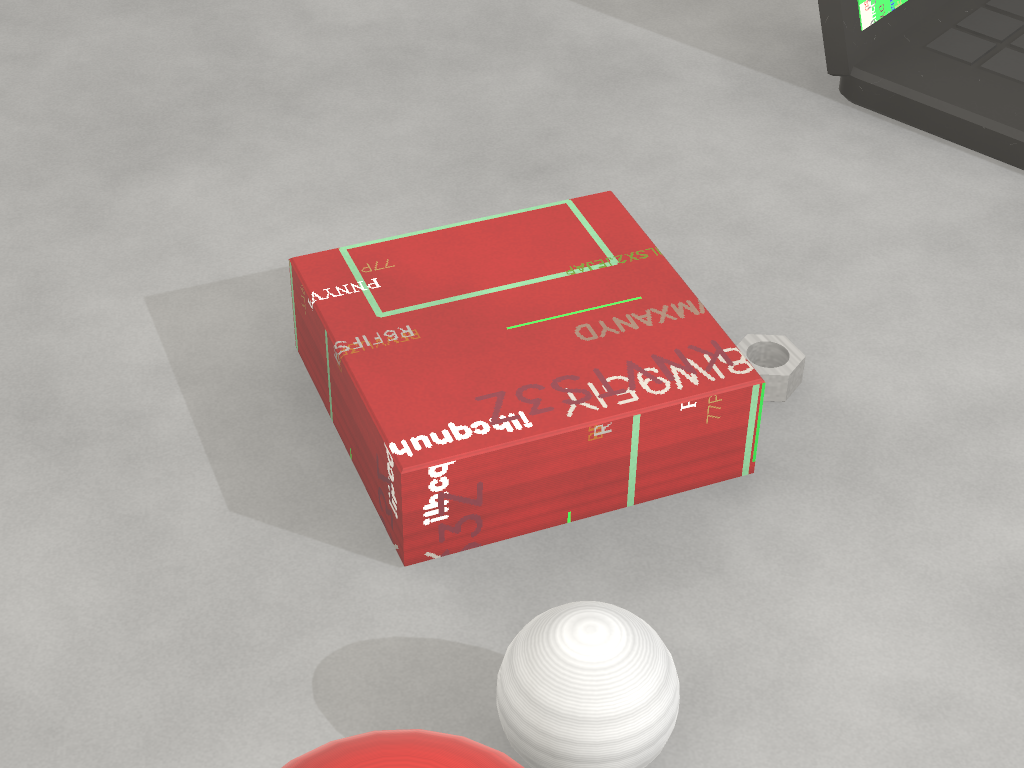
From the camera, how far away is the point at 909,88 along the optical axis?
1.755 ft

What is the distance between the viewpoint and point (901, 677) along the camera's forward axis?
1.209ft

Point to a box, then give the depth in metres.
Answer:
(520, 373), 0.399 metres

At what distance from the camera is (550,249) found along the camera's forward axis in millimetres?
437

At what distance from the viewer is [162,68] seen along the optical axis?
56.3cm

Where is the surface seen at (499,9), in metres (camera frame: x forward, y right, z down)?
(0.597, -0.004, -0.125)

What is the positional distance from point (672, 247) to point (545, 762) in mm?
196

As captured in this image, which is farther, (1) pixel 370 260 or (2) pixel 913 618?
(1) pixel 370 260

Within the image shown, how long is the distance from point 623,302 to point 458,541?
7.2 cm

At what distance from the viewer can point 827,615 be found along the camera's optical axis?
15.03 inches

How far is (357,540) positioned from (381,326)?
0.050m

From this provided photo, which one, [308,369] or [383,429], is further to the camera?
[308,369]

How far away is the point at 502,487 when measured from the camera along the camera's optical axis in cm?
38.7

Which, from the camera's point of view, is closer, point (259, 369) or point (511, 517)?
point (511, 517)

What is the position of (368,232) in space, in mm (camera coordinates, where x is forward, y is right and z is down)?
(493, -40, -42)

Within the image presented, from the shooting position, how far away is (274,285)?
473 mm

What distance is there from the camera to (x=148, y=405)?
43.4cm

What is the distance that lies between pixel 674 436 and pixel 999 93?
0.655 ft

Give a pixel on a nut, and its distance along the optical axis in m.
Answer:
[774, 363], 0.446 m
